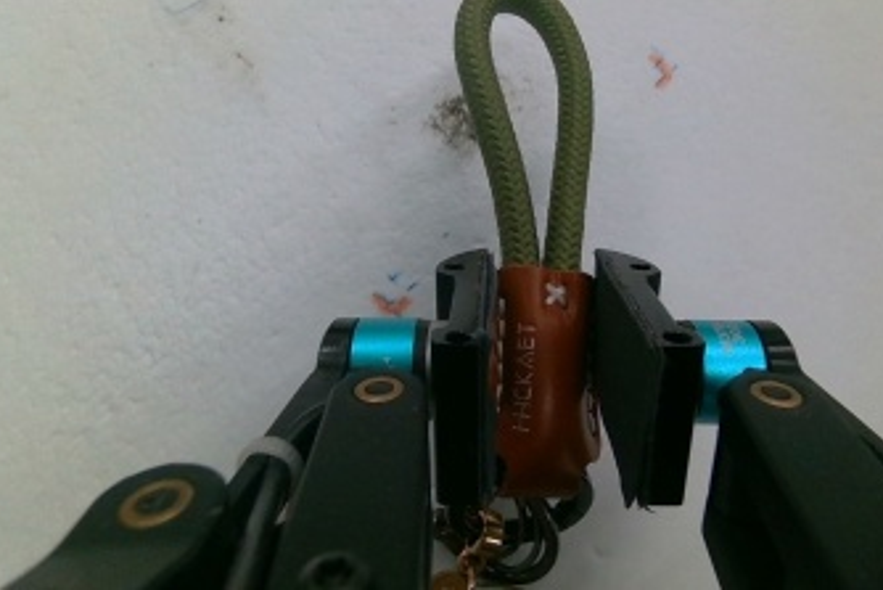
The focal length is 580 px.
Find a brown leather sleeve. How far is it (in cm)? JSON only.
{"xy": [545, 400], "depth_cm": 9.2}
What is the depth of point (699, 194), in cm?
15.0
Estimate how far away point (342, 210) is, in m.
0.144
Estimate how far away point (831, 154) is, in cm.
15.5
